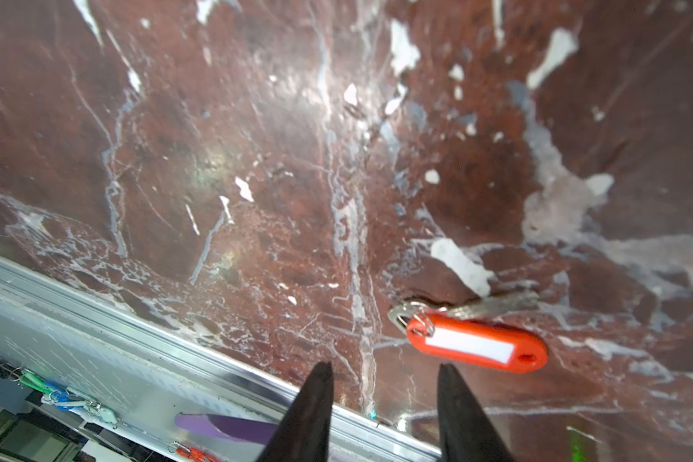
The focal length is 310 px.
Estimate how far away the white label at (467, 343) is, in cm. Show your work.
Physical size ≈ 2.8 cm
Edges: (432, 336), (511, 354)
Size in the image = √((511 − 432)² + (354 − 336)²) = 81 px
Depth = focal length × physical size / size in the image = 310 × 2.8 / 81 = 10.7 cm
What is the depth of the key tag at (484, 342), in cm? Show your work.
Physical size ≈ 5.6 cm
Edges: (390, 318), (546, 359)
Size in the image = √((546 − 390)² + (359 − 318)²) = 161 px
Depth = focal length × physical size / size in the image = 310 × 5.6 / 161 = 10.8 cm
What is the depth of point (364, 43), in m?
0.065
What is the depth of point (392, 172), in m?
0.082
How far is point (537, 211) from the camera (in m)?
0.077
